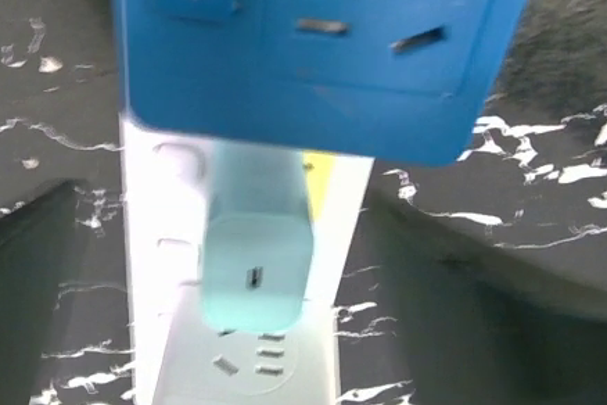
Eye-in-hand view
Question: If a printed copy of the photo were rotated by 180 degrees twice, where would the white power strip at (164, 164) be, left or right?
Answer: Left.

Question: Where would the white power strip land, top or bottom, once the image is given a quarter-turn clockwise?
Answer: Top.

